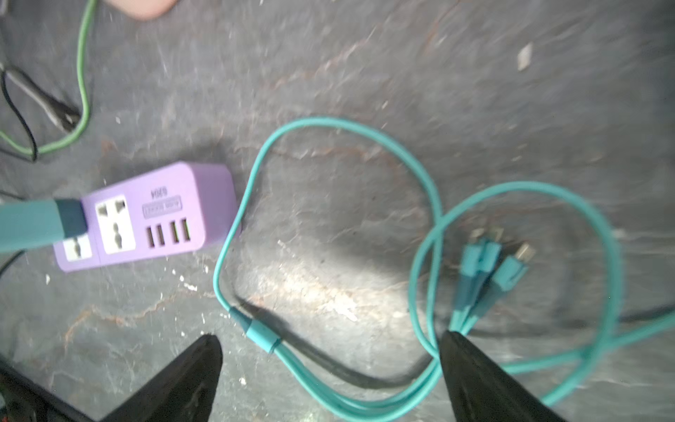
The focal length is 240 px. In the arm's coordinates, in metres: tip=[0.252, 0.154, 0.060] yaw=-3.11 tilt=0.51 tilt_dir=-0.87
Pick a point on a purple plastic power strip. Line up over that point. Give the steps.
Purple plastic power strip: pixel (179, 201)
Going straight down, the gripper lands at: (354, 292)
Error right in the image ≈ -0.099 m
Error up in the image ≈ 0.051 m
Image right, in the arm's axes = (cos(yaw), sin(yaw)) = (cos(-3.11), sin(-3.11)) = (-1.000, -0.032)
Image up, in the arm's axes = (-sin(yaw), cos(yaw)) = (0.032, -1.000)
Move = error right · image right + error up · image up = -0.099 · (-1.000, -0.032) + 0.051 · (0.032, -1.000) = (0.101, -0.048) m
Target = tip + move = (0.252, 0.154) + (0.101, -0.048) = (0.353, 0.106) m
Distance to move = √(0.101² + (-0.048)²) = 0.112 m
Lined up already (within 0.02 m)? 0.112 ≥ 0.02, so no
